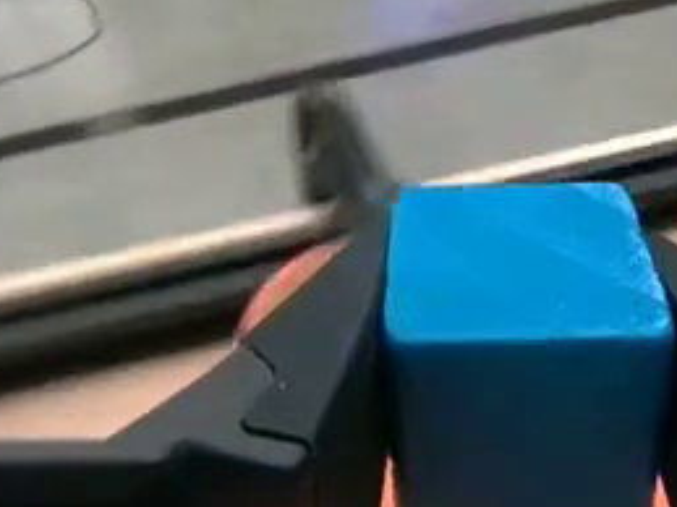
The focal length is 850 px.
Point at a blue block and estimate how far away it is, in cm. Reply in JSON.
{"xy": [526, 317], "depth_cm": 8.6}
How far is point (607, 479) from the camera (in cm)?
9.1
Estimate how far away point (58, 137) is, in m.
1.701
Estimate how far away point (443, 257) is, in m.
0.094
